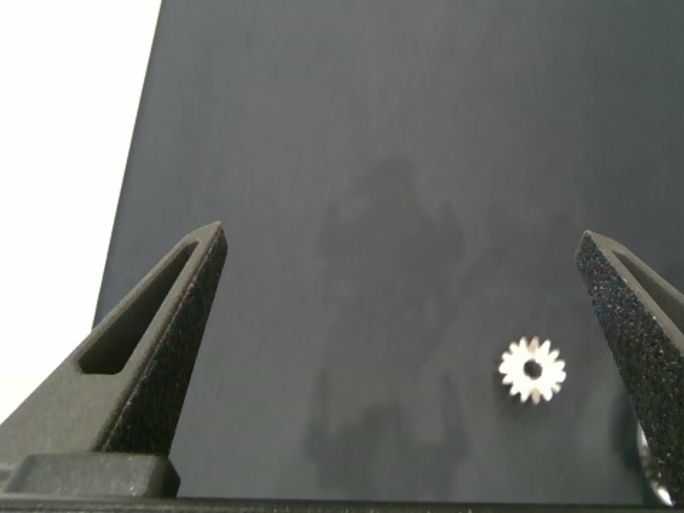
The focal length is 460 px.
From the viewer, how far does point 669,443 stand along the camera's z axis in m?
0.084

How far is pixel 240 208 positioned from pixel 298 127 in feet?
0.347

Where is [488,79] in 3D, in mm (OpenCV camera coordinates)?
(156, -189, 484)

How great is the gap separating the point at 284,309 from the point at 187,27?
353 mm

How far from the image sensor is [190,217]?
0.465m

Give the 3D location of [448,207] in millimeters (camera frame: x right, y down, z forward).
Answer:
(103, -48, 445)

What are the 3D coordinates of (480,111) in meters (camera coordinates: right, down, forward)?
(0.145, -0.150, 0.473)

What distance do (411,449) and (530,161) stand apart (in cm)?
29.5

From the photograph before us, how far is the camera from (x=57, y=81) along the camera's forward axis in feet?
1.737

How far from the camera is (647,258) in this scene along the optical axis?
41.1 centimetres

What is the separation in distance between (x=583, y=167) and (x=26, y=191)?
22.34 inches

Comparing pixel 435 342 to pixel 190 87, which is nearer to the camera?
pixel 435 342

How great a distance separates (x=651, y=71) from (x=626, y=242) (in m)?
0.199

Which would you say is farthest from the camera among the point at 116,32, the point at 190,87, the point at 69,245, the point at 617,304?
the point at 116,32

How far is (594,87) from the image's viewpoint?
469mm

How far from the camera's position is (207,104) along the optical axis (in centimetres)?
50.2

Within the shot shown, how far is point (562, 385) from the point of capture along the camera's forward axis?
386 millimetres

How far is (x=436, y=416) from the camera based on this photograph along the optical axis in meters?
0.389

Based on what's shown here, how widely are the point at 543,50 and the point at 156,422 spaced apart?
540mm

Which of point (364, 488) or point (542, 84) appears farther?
point (542, 84)

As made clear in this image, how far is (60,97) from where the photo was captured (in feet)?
1.713

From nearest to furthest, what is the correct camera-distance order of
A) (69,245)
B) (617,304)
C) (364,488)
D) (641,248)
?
(617,304) < (364,488) < (641,248) < (69,245)

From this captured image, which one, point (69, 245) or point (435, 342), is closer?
point (435, 342)
